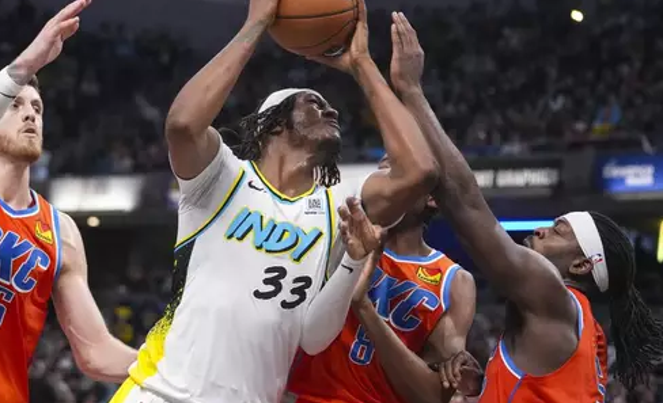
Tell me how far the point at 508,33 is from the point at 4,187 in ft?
67.2

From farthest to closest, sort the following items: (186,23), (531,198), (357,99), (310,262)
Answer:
(186,23), (357,99), (531,198), (310,262)

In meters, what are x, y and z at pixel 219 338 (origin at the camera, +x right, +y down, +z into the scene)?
(-0.43, 0.53, 4.55)

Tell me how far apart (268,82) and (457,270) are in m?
21.2

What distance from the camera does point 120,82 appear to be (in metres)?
28.0

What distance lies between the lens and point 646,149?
1850 cm

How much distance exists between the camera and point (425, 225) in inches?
213

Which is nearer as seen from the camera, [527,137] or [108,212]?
[527,137]

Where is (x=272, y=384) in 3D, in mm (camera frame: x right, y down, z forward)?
(-232, 722, 4673)

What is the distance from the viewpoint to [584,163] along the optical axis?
1908 centimetres

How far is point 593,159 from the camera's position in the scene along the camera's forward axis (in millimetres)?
19034

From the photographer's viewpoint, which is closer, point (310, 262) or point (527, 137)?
point (310, 262)

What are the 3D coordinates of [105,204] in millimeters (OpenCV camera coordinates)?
(-4658, 56, 24371)

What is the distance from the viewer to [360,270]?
4.53 metres

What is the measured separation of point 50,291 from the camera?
17.4 ft

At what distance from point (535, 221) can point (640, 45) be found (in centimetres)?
441

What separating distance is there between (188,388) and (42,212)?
4.08 ft

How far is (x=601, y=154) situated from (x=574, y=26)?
5.81 m

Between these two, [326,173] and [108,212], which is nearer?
[326,173]

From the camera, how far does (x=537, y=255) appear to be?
4776 millimetres

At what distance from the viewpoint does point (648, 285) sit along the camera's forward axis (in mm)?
18970

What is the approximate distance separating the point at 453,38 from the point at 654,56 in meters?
5.11

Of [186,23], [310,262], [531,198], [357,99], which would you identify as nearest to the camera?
[310,262]
